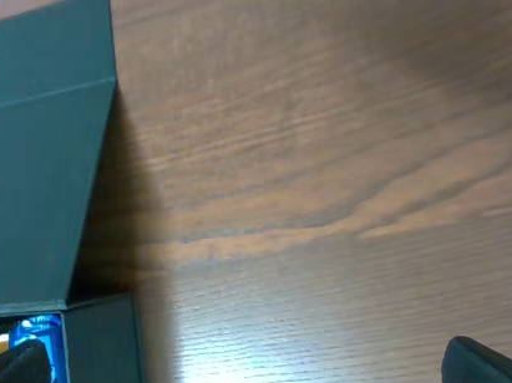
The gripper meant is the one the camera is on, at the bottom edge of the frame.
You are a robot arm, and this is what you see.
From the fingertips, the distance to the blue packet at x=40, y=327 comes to 18.6 centimetres.
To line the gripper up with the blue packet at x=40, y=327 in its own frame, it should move 11.8 centimetres to the left and 8.4 centimetres down.
